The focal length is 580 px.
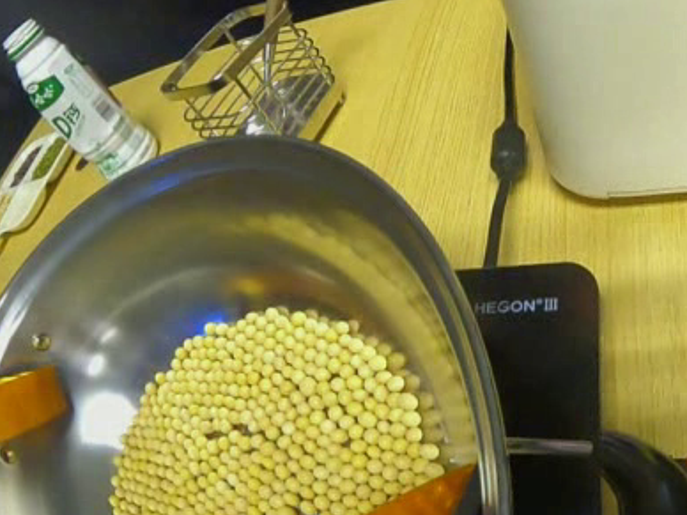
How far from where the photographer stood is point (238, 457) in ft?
0.729

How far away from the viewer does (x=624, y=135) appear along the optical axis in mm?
223

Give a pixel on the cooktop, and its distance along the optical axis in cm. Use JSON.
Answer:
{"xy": [542, 333], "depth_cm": 20.6}

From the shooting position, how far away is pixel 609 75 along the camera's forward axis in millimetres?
196

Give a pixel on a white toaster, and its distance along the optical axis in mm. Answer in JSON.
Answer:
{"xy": [648, 13], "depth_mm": 163}

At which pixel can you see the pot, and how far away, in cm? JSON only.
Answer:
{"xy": [204, 262], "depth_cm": 26.2}

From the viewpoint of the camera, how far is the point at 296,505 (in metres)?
0.194

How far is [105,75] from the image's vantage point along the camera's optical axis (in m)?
0.860

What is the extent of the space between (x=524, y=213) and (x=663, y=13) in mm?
156

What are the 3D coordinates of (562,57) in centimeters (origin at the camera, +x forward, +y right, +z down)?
(19.9, 8.1, -9.0)

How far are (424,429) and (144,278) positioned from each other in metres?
0.161

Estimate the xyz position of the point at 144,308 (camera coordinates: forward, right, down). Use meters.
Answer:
(0.277, -0.104, 0.029)

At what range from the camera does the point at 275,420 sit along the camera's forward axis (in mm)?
224

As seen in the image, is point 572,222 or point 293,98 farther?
point 293,98

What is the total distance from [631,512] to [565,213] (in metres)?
0.216

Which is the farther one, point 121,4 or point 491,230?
point 121,4

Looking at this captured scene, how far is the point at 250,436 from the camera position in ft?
0.740

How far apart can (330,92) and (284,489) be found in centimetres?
33.3

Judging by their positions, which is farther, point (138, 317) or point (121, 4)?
point (121, 4)

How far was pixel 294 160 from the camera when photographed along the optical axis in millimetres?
197
